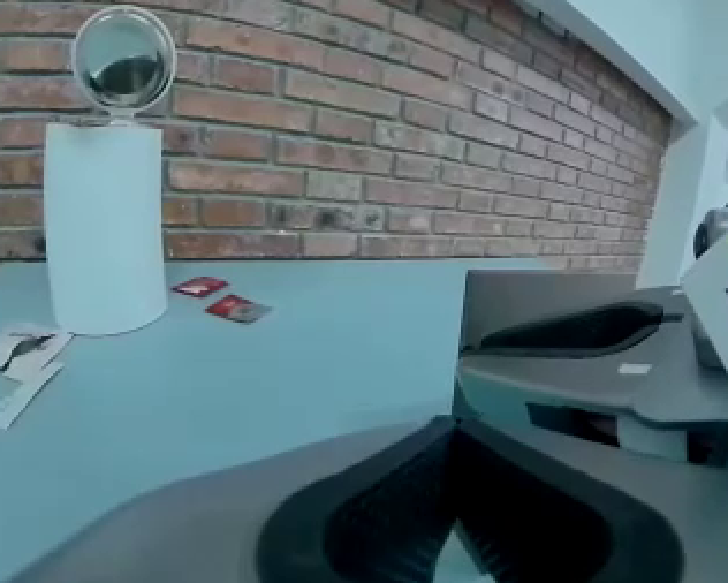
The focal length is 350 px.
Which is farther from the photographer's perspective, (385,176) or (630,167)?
(630,167)

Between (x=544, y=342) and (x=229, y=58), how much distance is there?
61.3 cm

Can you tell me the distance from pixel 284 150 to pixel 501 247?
1.958 ft

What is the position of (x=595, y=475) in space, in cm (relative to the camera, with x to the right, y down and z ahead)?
(5.0, 4.4, 6.4)

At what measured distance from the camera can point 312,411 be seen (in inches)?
11.65

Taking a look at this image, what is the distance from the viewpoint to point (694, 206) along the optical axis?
3.383ft

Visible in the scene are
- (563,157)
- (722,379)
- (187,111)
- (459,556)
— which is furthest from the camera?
(563,157)

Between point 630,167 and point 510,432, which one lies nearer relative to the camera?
point 510,432

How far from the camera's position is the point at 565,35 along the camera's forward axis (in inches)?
27.36

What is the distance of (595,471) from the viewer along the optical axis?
0.066 metres

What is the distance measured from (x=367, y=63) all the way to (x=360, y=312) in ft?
1.511

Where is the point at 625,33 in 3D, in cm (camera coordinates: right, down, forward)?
(68.9, -71.6, 62.3)

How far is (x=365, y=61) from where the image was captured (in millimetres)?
571

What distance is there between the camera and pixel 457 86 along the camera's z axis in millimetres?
655

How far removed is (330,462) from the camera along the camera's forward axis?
3.34 inches

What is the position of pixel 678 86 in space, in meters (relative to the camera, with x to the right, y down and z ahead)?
(1.120, -0.750, 0.803)

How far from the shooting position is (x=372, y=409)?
0.303 meters

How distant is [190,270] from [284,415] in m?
0.362

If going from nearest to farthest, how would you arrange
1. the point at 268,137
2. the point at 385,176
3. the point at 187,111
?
the point at 187,111
the point at 268,137
the point at 385,176

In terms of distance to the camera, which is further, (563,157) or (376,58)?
(563,157)

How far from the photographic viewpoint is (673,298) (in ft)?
0.342

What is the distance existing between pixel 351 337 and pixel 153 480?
0.251 m

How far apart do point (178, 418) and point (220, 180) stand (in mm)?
421
